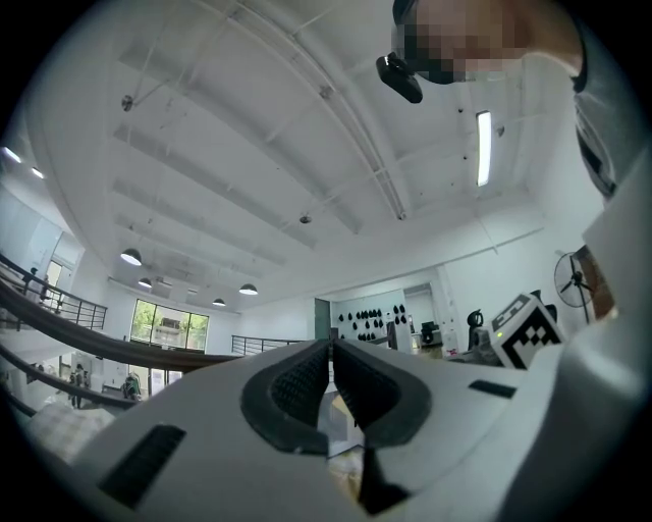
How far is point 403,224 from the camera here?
3.261 meters

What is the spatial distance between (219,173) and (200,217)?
157.3 centimetres

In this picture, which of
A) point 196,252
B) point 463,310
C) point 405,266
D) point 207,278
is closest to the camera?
point 463,310

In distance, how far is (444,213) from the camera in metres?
2.757

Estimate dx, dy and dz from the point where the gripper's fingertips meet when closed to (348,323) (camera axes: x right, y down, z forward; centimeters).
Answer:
(75.4, 222.2, 521.2)

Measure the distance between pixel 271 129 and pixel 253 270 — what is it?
4.866 m

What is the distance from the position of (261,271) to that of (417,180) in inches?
221.60

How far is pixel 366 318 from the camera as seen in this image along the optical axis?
16.540ft

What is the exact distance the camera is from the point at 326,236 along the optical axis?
164.96 inches

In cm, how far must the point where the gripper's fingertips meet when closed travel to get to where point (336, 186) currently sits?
303.7

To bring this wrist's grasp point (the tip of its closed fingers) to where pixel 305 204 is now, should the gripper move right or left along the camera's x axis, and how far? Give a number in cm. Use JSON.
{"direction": "left", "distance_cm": 49.6}

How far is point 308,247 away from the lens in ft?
14.535

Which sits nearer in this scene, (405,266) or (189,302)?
(405,266)

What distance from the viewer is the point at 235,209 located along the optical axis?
3087mm

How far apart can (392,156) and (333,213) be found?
1.570 meters

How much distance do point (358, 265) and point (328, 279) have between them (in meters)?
0.906

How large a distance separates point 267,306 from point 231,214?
3.672 m

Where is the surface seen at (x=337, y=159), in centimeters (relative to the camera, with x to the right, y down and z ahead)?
(16.0, -167.4, 224.6)

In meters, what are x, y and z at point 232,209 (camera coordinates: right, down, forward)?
(-2.167, -1.181, 3.070)

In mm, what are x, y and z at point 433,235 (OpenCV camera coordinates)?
(2200, -550, 2812)

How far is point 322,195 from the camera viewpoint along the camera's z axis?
288.0 centimetres

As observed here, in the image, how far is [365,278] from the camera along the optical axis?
11.408ft

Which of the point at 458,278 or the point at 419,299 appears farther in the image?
the point at 419,299

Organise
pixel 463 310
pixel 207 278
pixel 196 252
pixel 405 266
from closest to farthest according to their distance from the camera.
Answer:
1. pixel 463 310
2. pixel 405 266
3. pixel 196 252
4. pixel 207 278

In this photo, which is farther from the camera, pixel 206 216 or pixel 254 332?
pixel 254 332

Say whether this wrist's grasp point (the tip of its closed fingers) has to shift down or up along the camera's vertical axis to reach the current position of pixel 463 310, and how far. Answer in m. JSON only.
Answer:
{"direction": "down", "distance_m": 0.846}

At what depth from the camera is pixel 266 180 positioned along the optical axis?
256.8cm
